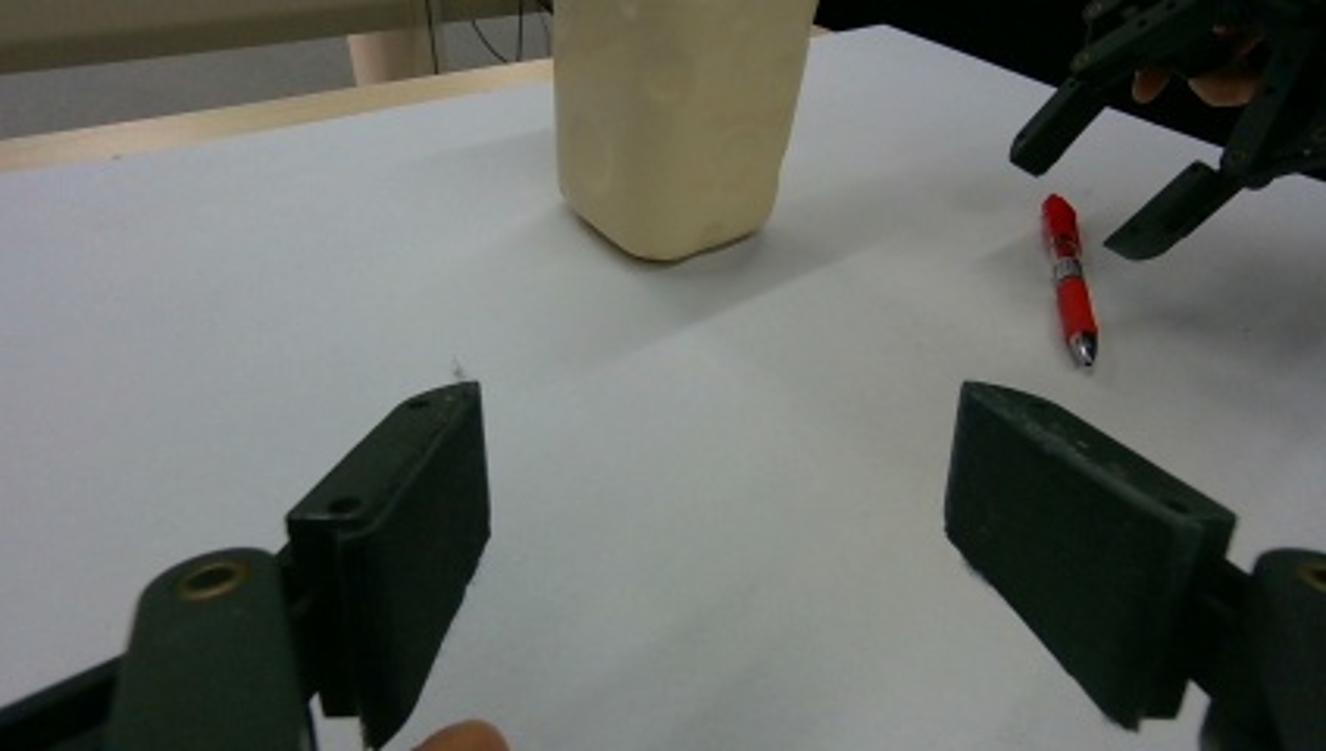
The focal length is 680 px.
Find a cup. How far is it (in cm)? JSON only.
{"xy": [673, 120], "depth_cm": 24.8}
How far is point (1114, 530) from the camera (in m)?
0.070
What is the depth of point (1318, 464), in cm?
24.7
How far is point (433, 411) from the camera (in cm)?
8.9
